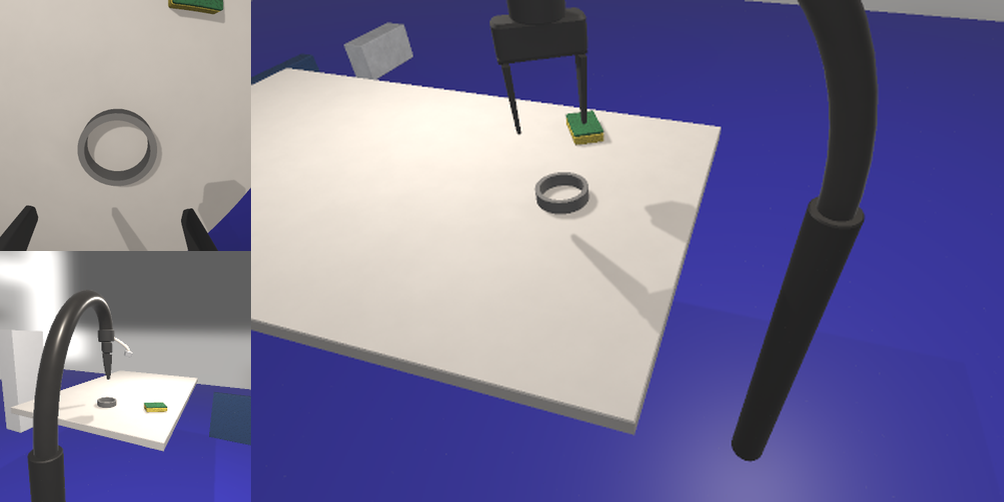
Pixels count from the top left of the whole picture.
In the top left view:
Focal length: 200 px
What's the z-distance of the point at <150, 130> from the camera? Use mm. 220mm
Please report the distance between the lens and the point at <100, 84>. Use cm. 22.8cm
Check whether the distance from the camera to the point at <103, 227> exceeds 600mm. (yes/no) no
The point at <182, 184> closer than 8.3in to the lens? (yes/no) no
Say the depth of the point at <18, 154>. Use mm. 252mm
